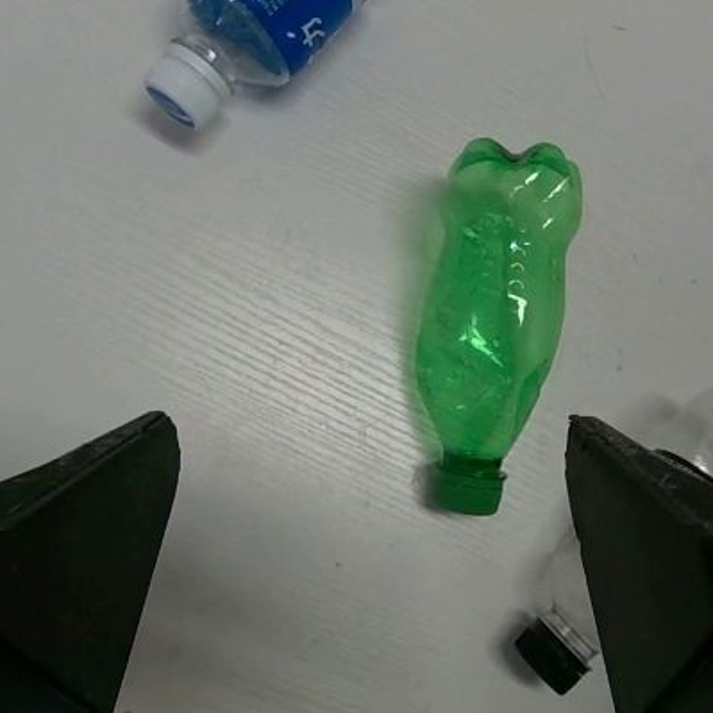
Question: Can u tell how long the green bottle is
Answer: 0.152 m or so.

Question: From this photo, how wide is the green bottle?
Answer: Roughly 0.057 m.

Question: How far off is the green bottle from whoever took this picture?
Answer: The depth is 0.285 m.

